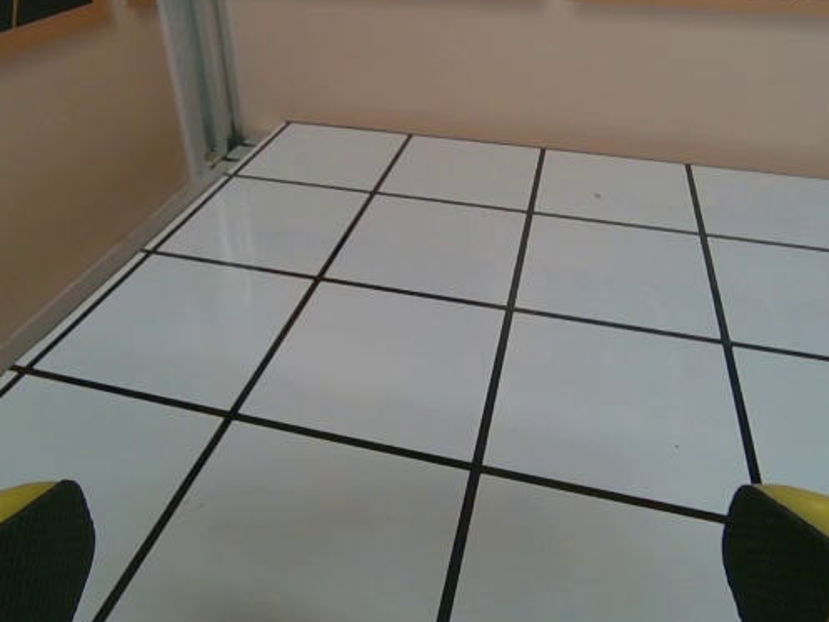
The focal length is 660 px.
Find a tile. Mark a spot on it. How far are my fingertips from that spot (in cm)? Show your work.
Where the fingertips would meet: at (407, 515), depth ≈ 9.4 cm
Tile: at (302, 554), depth ≈ 21.6 cm
Forward = object depth - fingertip depth = 21.6 - 9.4 = 12.2 cm
Right of the fingertips ≈ -3.2 cm
Down from the fingertips ≈ 5.7 cm
Total distance = √(forward² + right² + down²) = √(12.2² + (-3.2)² + 5.7²) = 13.8 cm
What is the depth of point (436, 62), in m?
0.482
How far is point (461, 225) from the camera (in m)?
0.392
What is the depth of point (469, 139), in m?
0.505
